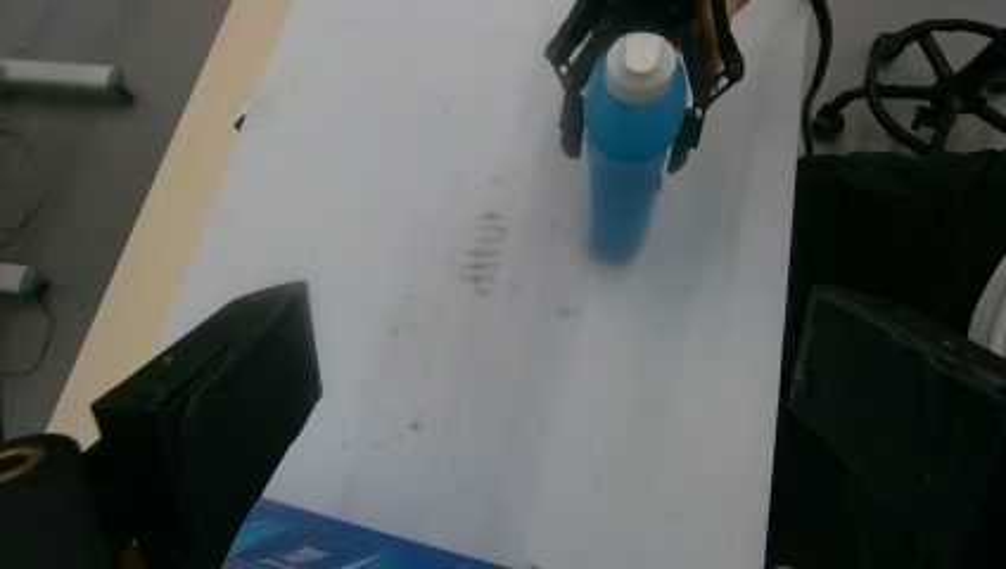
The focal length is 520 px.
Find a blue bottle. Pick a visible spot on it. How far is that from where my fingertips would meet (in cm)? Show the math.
Where the fingertips would meet: at (547, 319), depth ≈ 11.4 cm
Blue bottle: at (637, 86), depth ≈ 24.0 cm
Ahead = object depth - fingertip depth = 24.0 - 11.4 = 12.6 cm
Right of the fingertips ≈ 5.3 cm
Down from the fingertips ≈ -10.0 cm
Total distance = √(ahead² + right² + down²) = √(12.6² + 5.3² + (-10.0)²) = 16.9 cm
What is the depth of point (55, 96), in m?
1.465
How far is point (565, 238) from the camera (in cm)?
42.4
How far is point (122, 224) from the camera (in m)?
1.311
